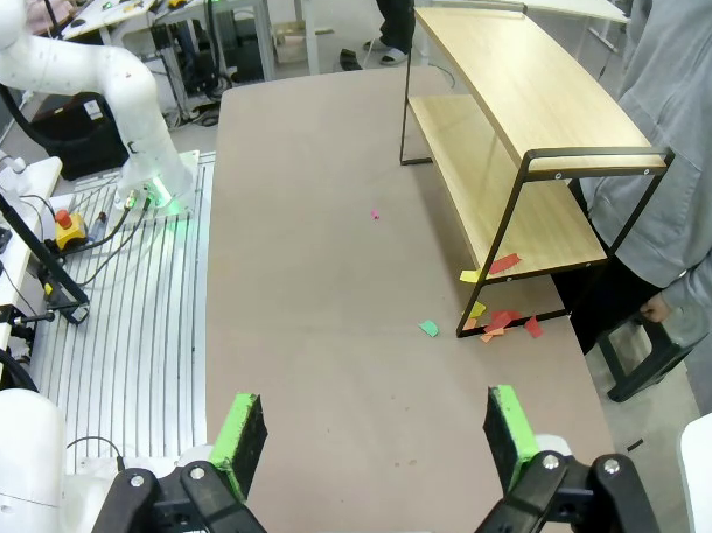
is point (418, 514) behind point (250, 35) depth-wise No.
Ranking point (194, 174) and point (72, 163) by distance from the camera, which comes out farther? Point (72, 163).
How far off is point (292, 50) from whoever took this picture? 106.2 inches.
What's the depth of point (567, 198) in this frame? 23.0 inches.
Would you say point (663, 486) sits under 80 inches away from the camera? Yes.
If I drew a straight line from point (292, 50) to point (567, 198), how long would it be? 105.0 inches.
